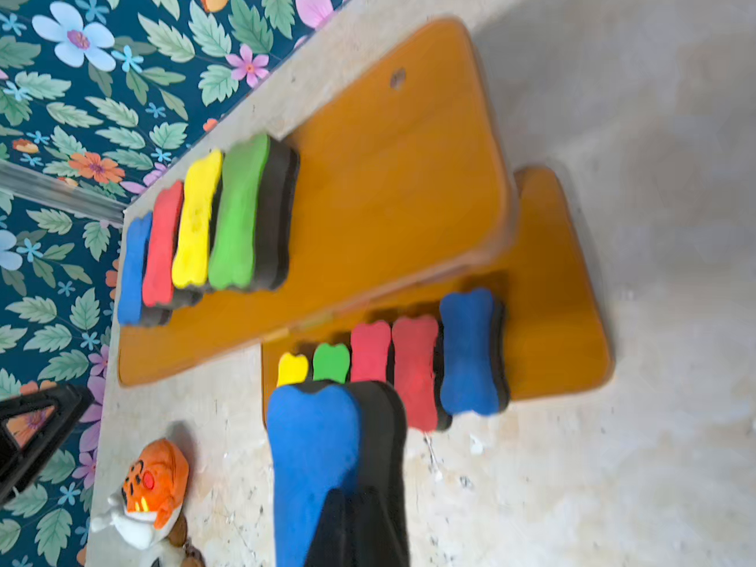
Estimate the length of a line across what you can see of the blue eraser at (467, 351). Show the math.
Real size ≈ 3.5 cm
Opposite edges: (443, 351), (501, 351)
Size in the image = 501 - 443 = 58 px
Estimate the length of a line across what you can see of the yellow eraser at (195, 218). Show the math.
Real size ≈ 6.8 cm
Opposite edges: (187, 286), (204, 157)
Size in the image = sqrt((204 - 187)^2 + (286 - 157)^2) = 130 px
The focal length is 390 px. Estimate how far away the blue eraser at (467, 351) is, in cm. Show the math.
Distance from the camera = focal length * real size / size in the image = 390 * 3.5 / 58 = 23.5 cm
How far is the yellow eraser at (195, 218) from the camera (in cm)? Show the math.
Distance from the camera = focal length * real size / size in the image = 390 * 6.8 / 130 = 20.4 cm
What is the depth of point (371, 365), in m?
0.28
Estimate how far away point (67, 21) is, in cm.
48.1
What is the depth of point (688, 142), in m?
0.21
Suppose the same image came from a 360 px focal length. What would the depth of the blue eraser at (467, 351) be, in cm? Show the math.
Distance from the camera = focal length * real size / size in the image = 360 * 3.5 / 58 = 21.7 cm
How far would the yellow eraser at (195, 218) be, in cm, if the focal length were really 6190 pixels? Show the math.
Distance from the camera = focal length * real size / size in the image = 6190 * 6.8 / 130 = 323.8 cm
